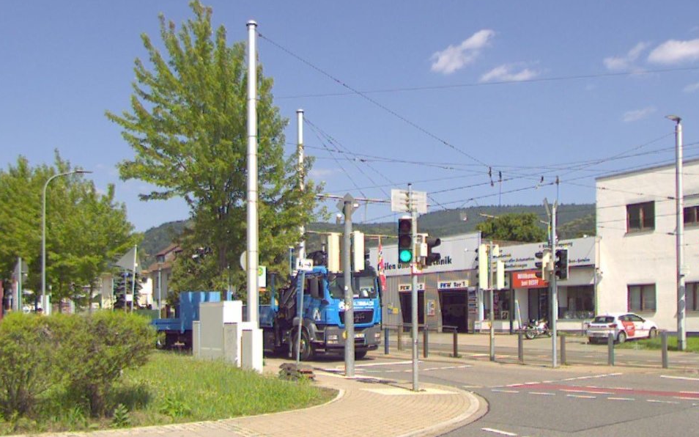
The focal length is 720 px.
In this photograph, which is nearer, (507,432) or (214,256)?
(507,432)

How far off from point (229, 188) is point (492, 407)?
1466 centimetres

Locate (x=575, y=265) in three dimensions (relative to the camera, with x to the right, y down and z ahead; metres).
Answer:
(13.17, 2.75, 43.55)

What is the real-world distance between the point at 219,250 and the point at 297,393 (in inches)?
515

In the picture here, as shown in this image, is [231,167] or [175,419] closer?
[175,419]

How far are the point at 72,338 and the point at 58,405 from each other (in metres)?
0.89

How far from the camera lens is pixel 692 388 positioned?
14413mm

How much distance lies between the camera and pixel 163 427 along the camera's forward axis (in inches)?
302

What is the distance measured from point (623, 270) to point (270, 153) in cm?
2472

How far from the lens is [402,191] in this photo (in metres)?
14.0

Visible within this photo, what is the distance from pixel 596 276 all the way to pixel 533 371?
87.3 ft

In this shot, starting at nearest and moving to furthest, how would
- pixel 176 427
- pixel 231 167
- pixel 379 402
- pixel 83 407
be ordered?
1. pixel 176 427
2. pixel 83 407
3. pixel 379 402
4. pixel 231 167

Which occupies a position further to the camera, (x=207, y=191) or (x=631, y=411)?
(x=207, y=191)

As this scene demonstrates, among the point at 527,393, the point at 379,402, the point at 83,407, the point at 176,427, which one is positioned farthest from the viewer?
the point at 527,393

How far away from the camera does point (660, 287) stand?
129 ft

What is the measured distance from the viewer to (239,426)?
7.90 metres

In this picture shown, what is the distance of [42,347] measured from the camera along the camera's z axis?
25.6 feet

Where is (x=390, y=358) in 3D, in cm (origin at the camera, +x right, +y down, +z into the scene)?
(117, 396, 2108)

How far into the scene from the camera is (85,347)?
8.39m

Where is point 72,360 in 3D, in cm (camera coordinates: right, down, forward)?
(-326, 159, 812)

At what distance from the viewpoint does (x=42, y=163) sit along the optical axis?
41060 millimetres

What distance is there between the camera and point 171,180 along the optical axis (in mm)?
23906

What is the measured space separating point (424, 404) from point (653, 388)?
572 centimetres
